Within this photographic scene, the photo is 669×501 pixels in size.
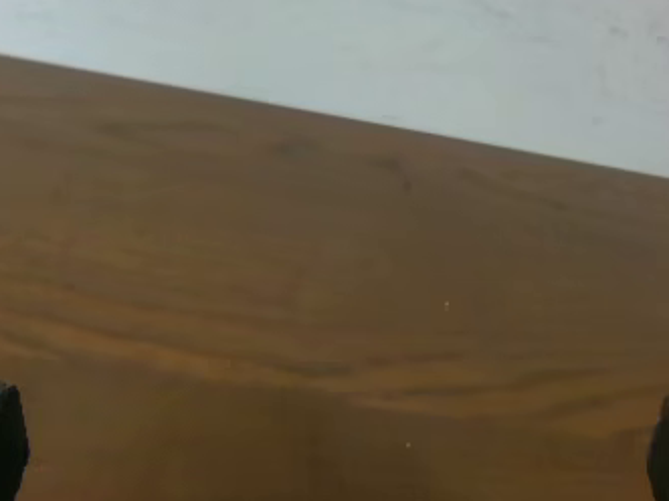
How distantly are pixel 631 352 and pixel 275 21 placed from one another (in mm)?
385

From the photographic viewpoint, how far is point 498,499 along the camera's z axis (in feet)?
0.996

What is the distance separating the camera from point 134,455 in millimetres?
284

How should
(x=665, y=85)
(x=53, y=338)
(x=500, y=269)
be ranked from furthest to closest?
(x=665, y=85), (x=500, y=269), (x=53, y=338)

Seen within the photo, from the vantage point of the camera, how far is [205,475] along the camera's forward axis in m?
0.283

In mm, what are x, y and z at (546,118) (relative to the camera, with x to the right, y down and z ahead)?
(202, -126, 617)

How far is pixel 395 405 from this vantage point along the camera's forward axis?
0.337 metres

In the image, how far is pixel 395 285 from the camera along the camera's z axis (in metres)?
0.418

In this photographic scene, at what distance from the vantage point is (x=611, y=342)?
0.417m

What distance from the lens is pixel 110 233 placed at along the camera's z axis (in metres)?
0.404

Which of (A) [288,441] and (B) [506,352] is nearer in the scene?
(A) [288,441]

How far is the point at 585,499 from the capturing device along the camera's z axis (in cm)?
31.3

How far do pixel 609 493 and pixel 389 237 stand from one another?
0.695 ft

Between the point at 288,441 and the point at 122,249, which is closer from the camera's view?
the point at 288,441

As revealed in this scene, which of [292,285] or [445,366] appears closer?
[445,366]

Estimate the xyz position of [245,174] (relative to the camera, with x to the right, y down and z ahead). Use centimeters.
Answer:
(-6.7, -5.8, 49.4)

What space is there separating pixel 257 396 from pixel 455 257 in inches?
7.62

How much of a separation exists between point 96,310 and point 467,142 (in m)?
0.398

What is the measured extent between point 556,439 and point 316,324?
0.139m

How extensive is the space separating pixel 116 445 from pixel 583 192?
459mm

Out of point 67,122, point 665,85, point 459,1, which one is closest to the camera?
point 67,122

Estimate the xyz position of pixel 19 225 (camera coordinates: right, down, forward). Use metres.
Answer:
(-0.190, -0.015, 0.391)

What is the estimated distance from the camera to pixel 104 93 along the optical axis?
55.3cm
